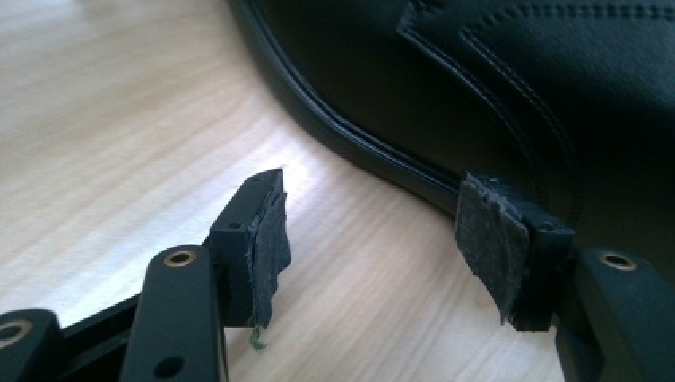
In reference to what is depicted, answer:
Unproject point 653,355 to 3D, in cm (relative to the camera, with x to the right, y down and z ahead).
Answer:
(4.2, 2.2, 4.5)

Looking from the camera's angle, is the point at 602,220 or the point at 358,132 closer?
the point at 602,220

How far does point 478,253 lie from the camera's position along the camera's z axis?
0.090 metres

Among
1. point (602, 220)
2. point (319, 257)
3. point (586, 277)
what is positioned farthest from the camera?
point (319, 257)

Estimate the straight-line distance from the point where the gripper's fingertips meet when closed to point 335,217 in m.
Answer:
0.030

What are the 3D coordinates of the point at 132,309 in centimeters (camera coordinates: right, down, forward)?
(-3.9, 2.3, 6.6)

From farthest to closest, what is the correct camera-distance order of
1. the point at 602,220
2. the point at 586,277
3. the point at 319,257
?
1. the point at 319,257
2. the point at 602,220
3. the point at 586,277

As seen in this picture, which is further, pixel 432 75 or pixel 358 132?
pixel 358 132

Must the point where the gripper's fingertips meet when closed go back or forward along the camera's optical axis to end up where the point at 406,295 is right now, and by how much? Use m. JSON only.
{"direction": "forward", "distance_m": 0.021}

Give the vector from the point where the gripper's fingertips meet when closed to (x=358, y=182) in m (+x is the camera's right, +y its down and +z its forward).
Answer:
(-0.001, -0.006, 0.035)

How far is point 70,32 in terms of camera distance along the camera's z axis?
0.465 feet

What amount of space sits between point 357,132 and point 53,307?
0.117 meters

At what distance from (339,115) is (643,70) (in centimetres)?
9.3

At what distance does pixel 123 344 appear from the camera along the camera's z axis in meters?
0.061

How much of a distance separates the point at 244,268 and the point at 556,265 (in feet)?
0.209

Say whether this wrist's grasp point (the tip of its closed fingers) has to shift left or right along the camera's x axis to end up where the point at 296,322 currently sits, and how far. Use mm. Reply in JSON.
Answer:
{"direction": "left", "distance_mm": 24}

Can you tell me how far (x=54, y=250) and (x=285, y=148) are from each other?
0.086 m

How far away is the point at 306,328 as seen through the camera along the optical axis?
0.120 meters

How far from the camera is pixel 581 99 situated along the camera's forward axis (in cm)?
8.9

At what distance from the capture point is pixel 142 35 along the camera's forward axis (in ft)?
0.490

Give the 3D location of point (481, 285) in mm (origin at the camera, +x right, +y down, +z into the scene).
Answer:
(59, 39, 142)

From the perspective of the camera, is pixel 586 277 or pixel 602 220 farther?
pixel 602 220

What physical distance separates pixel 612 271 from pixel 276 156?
4.47 inches

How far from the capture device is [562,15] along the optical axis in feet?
0.285

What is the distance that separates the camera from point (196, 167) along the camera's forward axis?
132mm

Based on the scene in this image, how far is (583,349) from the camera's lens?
0.204ft
